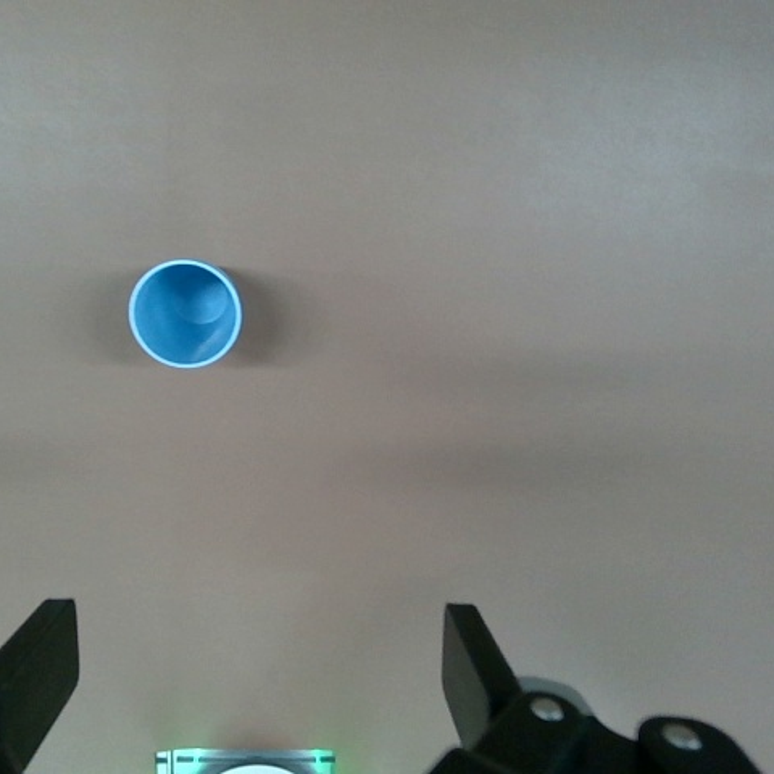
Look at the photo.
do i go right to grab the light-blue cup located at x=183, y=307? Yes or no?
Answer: no
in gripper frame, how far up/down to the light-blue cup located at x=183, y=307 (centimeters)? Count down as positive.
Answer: -8.7
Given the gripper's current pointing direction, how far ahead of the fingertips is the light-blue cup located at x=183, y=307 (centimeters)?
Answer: 39.9
